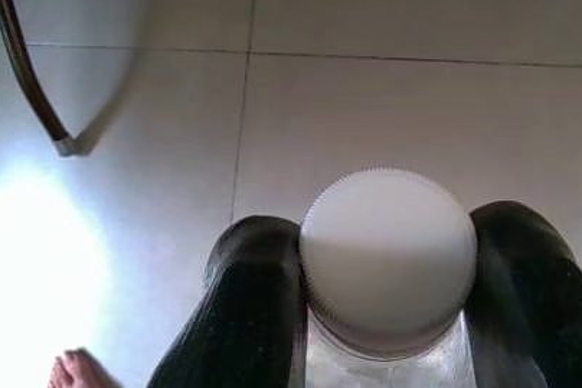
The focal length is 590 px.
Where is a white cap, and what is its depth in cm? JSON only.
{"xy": [386, 243], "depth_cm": 8.5}
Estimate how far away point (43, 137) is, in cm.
77.4
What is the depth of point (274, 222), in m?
0.088
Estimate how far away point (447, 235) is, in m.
0.085
